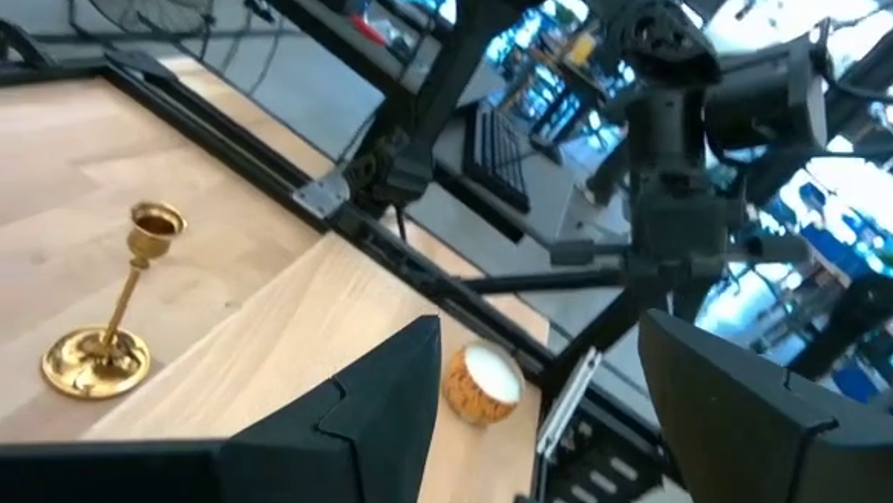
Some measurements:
- Compute the x-y correction (tool frame, no approach) needed to point the gripper at the small orange-patterned bowl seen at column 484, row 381.
- Just 0.6in to the left and 6.6in down.
- lateral/vertical alignment correction for the shiny gold metal candlestick
- 12.5in to the left and 6.3in down.
- Determine if the end effector, advanced 4in along its pointing direction, would still be short of the small orange-patterned bowl. Return a boolean.
- True
- How far must you still advance to be level with the shiny gold metal candlestick?
- Close to 9.0in.
